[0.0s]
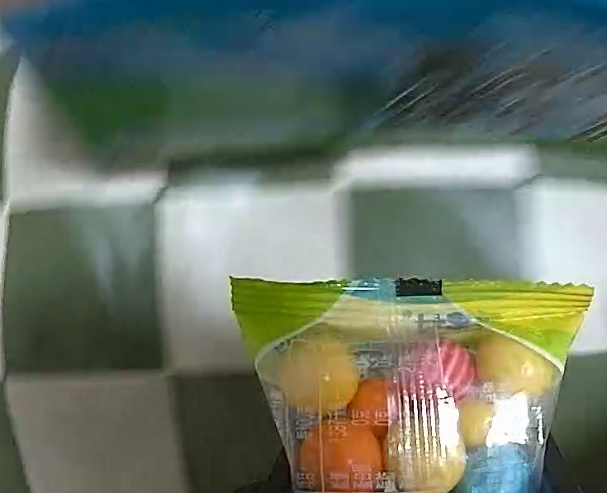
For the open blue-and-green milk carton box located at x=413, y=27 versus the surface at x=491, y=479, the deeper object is the open blue-and-green milk carton box located at x=413, y=27.
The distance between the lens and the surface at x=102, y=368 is 7.7 inches.
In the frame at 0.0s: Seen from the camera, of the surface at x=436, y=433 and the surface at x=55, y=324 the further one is the surface at x=55, y=324.
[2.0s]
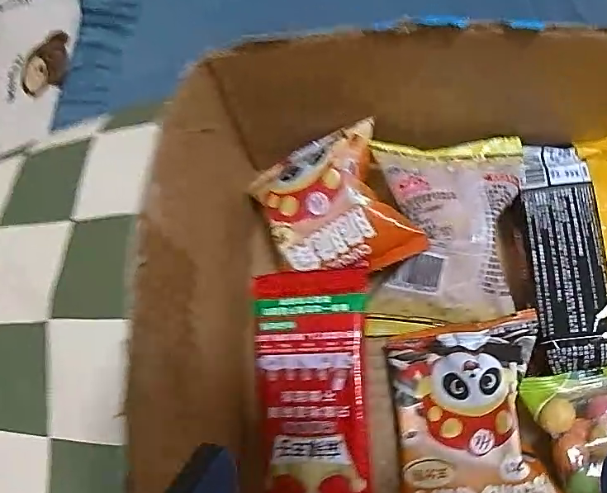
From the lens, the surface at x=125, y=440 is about 6.3 inches away.
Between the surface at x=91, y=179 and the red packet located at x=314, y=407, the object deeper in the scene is the surface at x=91, y=179.
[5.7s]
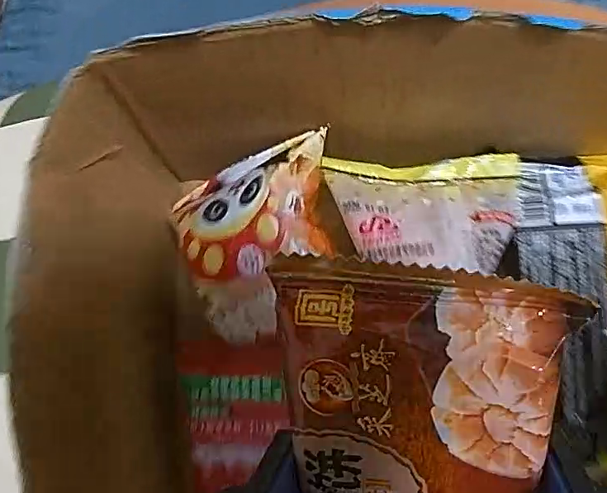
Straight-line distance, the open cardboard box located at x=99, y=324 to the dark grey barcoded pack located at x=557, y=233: 7.2 inches.
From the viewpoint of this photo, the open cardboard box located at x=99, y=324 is 6.8 inches away.
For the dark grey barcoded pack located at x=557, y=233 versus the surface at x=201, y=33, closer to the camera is the surface at x=201, y=33.
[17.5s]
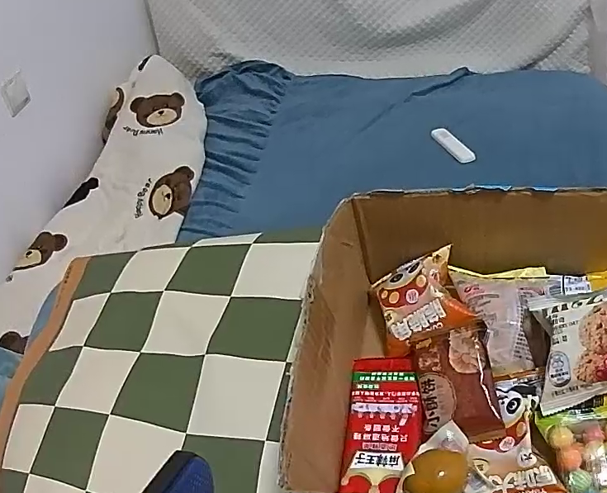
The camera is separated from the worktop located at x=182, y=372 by 17.2 inches.
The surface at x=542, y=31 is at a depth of 53.7 inches.
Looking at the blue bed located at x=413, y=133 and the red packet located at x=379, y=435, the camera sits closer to the red packet.
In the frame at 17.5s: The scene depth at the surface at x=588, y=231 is 14.5 inches.
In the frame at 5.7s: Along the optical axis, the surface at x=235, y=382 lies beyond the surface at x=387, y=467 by 3.8 inches.
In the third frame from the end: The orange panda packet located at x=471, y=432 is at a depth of 8.0 inches.
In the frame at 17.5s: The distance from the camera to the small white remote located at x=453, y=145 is 47.7 inches.
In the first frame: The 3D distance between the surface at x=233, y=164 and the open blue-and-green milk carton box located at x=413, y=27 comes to 4.3 inches.
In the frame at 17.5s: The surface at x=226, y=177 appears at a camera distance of 50.2 inches.
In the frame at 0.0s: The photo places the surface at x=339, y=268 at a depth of 8.0 inches.
